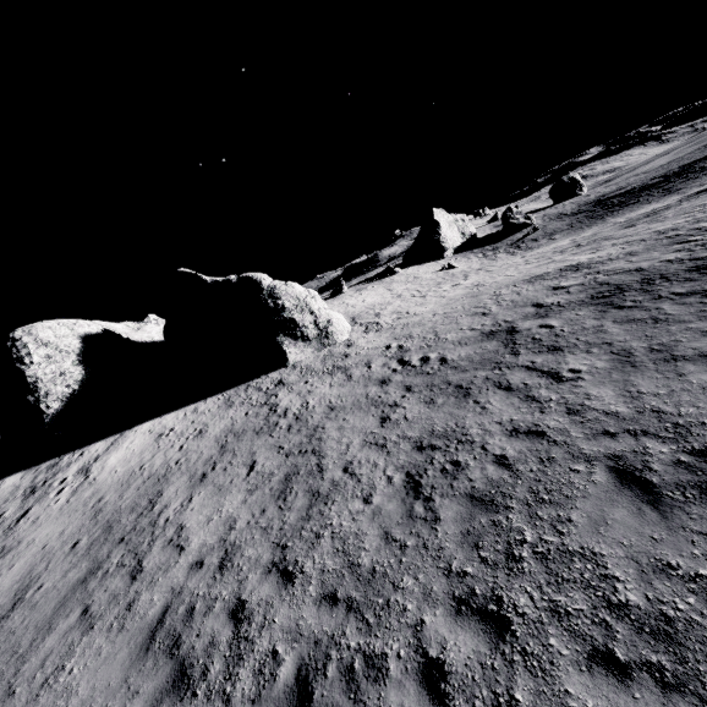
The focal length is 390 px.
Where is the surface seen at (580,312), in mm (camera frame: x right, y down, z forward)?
(7763, -1407, 13201)

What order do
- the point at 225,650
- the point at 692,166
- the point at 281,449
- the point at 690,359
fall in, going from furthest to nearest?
the point at 692,166
the point at 281,449
the point at 690,359
the point at 225,650

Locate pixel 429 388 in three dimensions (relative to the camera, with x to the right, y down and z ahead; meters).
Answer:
(2.54, 1.14, 12.92)

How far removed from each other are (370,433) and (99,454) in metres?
15.1

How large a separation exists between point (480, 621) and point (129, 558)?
379 inches

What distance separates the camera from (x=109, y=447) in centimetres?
1982

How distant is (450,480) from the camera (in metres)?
8.24

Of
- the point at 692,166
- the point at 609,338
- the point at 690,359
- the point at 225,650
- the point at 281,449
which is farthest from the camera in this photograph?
the point at 692,166

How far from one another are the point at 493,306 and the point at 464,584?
15.0 metres

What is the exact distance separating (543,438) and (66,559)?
13886 millimetres

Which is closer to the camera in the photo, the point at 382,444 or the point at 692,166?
the point at 382,444

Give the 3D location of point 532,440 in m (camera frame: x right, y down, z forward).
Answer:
(3.75, 1.82, 8.18)

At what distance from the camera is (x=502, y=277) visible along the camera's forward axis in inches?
1051

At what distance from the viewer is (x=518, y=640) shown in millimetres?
4906

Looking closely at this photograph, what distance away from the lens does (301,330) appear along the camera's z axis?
23085 millimetres

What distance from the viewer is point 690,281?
11.6 metres

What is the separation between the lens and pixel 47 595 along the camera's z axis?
10.7m

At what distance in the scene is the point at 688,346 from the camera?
28.5ft

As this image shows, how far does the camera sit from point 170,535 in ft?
36.2

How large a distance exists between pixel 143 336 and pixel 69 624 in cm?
2004

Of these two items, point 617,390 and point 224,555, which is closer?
point 617,390

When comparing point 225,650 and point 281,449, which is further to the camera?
point 281,449

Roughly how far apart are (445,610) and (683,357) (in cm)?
740
